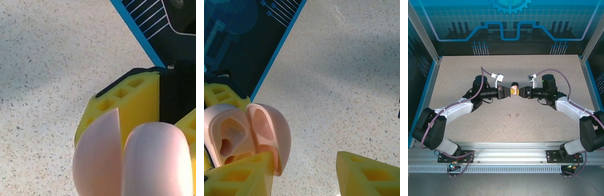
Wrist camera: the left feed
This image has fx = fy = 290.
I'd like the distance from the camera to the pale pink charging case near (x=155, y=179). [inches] Depth: 2.8 in.
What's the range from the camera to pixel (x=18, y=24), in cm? 41.5 cm or so.
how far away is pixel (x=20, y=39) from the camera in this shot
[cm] About 40.4 cm.
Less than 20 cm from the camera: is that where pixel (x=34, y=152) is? no
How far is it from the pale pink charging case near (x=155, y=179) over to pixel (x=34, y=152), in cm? roughly 27.3 cm
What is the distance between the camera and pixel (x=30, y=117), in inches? 13.8 in or so.
